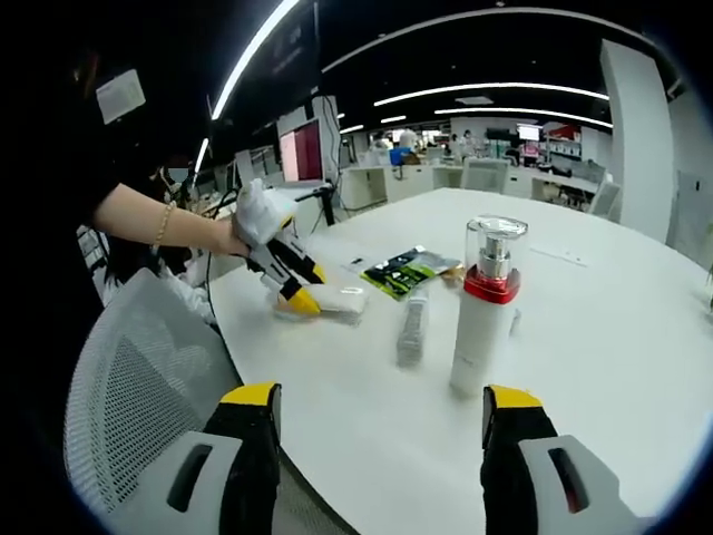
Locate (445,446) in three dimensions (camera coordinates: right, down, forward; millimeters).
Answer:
(65, 150, 160)

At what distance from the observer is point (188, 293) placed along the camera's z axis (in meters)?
0.72

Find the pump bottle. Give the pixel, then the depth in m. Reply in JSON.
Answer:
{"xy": [486, 308], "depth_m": 0.146}

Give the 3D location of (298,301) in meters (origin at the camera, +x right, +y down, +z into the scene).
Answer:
(-0.105, 0.036, 0.324)

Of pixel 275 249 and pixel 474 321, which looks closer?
pixel 474 321

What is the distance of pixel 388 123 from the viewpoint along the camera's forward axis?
16.046ft

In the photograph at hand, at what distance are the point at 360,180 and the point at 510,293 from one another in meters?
4.05

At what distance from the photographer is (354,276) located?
1.460 feet

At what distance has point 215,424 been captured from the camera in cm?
6.0

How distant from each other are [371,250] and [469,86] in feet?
17.56

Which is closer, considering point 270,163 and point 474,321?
point 474,321

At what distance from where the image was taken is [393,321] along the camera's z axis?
1.057ft

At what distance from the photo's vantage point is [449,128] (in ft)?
15.54

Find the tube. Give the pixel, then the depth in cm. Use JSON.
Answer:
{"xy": [334, 299], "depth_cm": 33.8}

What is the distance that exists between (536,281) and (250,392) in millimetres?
439

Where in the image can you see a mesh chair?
[134,380]

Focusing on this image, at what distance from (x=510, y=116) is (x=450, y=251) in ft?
19.73

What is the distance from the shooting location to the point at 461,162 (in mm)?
2440

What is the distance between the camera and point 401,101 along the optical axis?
4504 mm

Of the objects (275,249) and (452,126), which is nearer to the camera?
(275,249)
